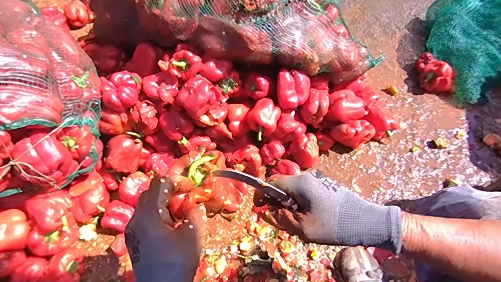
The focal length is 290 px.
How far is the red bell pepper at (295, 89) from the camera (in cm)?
77.7
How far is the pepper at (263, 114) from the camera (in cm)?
77.0
